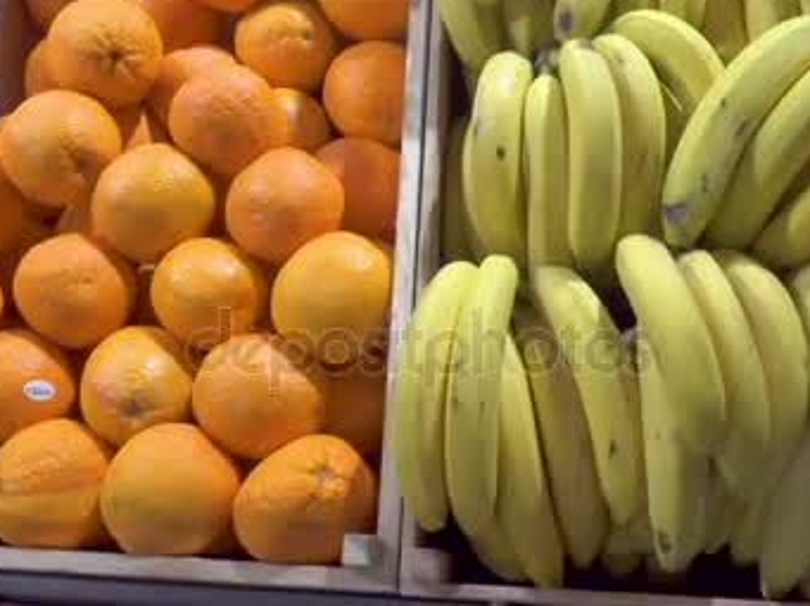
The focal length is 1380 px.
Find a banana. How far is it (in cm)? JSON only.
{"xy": [478, 395], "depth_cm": 73.3}
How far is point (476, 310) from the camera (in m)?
0.747
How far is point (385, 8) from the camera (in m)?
1.006
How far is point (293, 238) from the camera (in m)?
0.891
